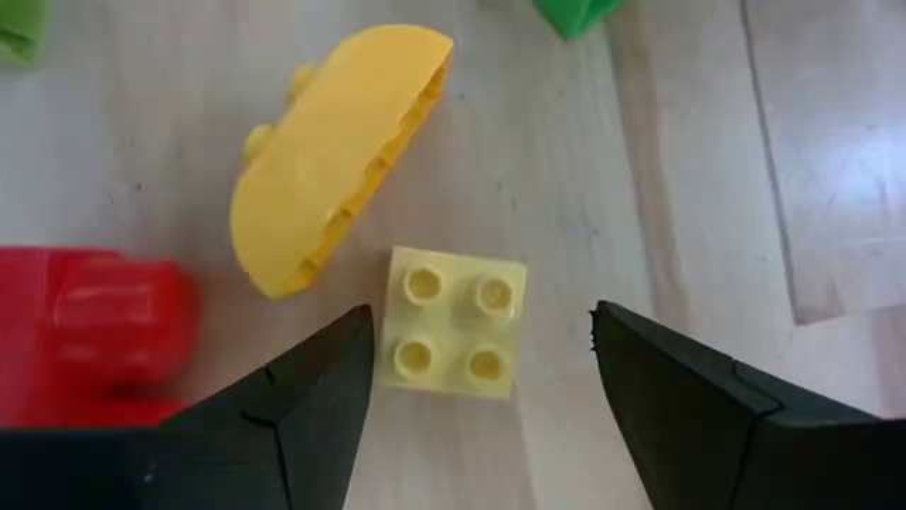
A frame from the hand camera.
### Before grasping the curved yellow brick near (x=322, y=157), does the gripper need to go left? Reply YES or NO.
YES

